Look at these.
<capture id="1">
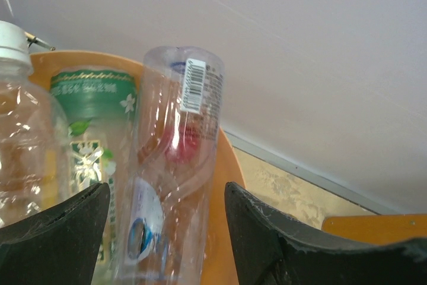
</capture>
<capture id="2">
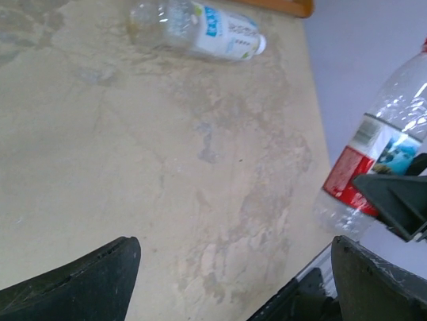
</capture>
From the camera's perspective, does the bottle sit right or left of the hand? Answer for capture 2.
right

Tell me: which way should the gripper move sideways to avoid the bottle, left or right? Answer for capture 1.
right

